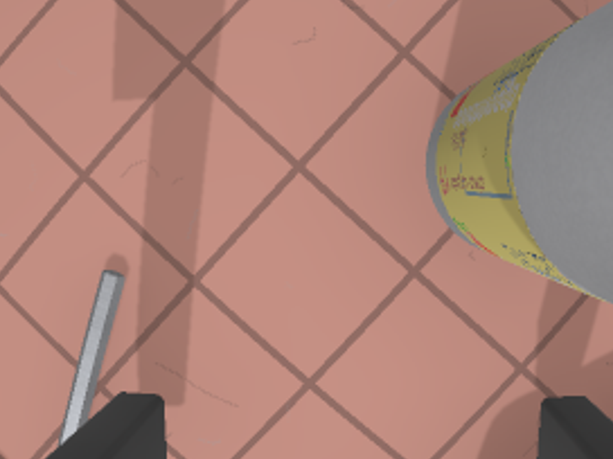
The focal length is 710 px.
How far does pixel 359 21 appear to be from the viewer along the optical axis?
0.541ft

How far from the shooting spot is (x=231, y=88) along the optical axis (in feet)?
0.55

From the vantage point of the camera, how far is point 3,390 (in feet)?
0.57

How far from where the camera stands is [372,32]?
165mm

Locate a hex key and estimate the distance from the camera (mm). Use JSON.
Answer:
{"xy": [89, 383], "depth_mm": 167}

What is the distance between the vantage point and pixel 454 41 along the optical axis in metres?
0.17

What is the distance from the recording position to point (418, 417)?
17.2 cm

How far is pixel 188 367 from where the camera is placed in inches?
6.75
